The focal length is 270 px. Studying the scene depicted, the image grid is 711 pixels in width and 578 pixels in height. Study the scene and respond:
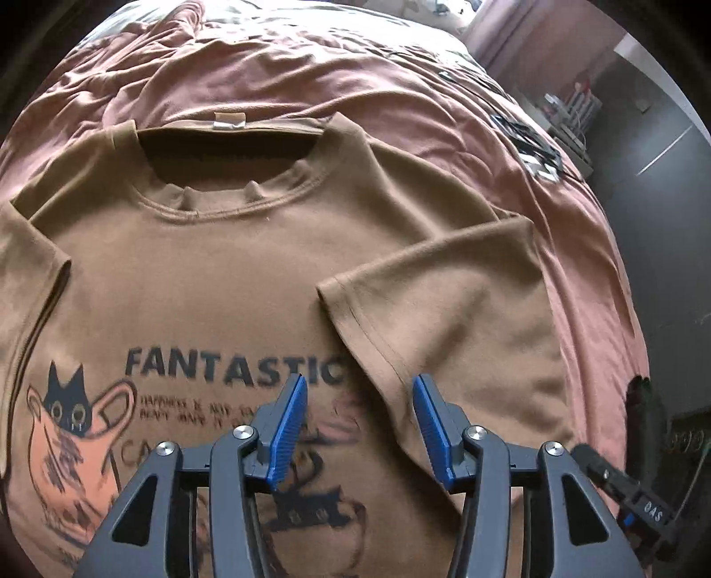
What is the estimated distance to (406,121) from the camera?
20.6 centimetres

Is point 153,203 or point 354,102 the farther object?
point 354,102

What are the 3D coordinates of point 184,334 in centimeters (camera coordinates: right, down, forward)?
(-8.3, 1.3, 11.2)

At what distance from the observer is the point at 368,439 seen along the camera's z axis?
4.69 inches

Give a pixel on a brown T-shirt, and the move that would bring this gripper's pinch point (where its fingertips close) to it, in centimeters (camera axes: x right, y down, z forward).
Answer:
(213, 276), offset (-7.4, -5.1, -0.3)

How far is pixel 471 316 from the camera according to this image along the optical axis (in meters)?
0.160

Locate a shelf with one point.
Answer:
(573, 116)

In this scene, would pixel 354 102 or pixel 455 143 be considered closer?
pixel 354 102

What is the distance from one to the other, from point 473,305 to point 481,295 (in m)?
0.012

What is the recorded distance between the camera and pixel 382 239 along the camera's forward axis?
0.168m

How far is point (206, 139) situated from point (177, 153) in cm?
2.4

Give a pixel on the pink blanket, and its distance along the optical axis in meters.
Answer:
(445, 134), 0.216 meters

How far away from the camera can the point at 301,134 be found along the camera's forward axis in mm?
168

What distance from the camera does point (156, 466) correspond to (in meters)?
0.054

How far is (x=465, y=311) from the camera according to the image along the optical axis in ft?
0.518

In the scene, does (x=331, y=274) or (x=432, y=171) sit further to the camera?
(x=432, y=171)

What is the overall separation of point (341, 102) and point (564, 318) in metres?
0.284

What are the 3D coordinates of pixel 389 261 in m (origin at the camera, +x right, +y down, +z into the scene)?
(0.018, -0.027, 0.157)

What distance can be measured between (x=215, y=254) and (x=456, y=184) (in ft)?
0.608

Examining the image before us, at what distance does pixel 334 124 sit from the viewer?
17.2cm
